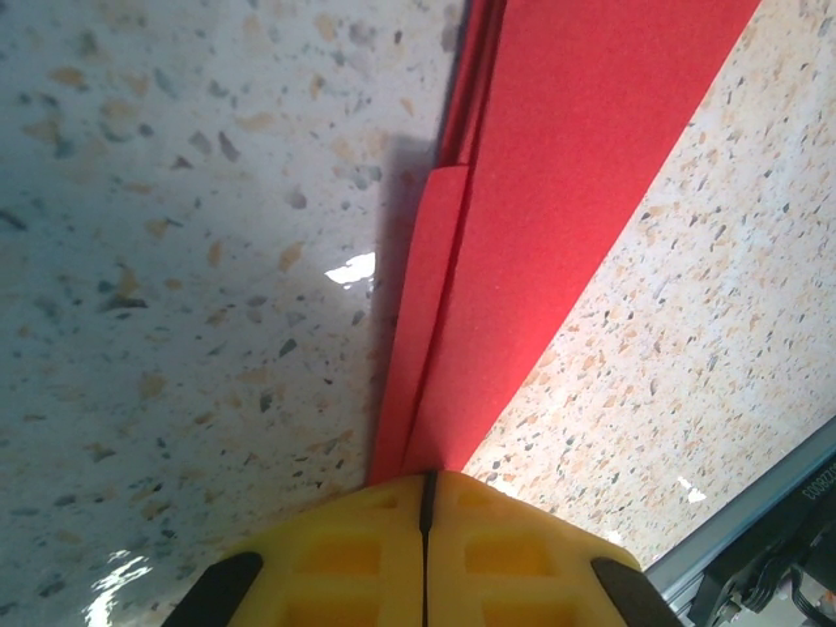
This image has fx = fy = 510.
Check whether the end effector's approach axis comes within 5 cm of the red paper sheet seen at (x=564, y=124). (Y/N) N
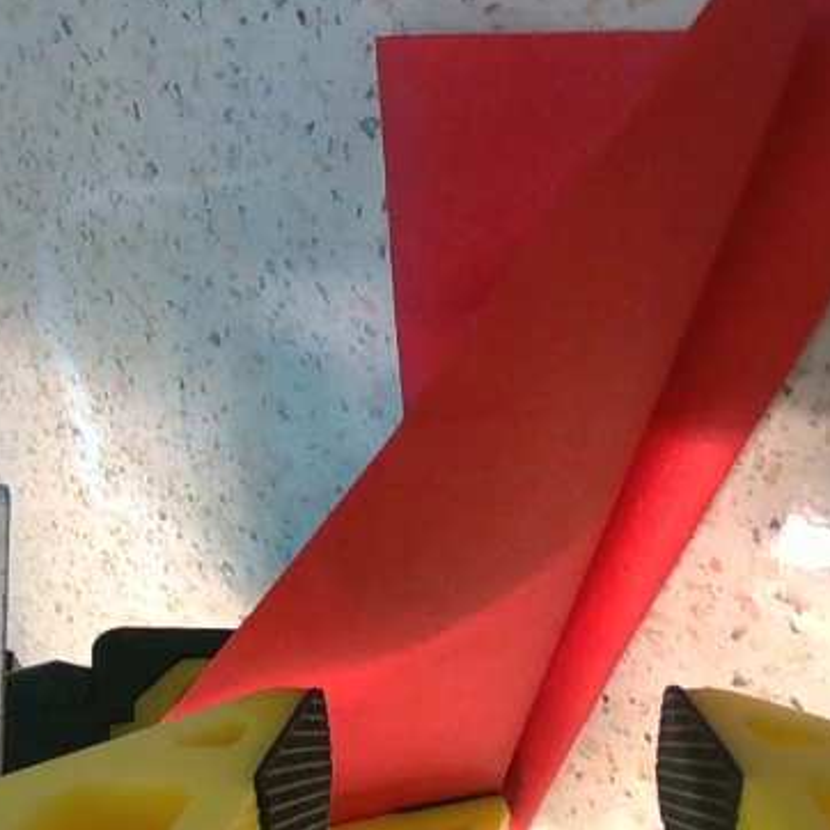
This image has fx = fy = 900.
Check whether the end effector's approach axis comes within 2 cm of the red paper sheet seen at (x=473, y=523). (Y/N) Y
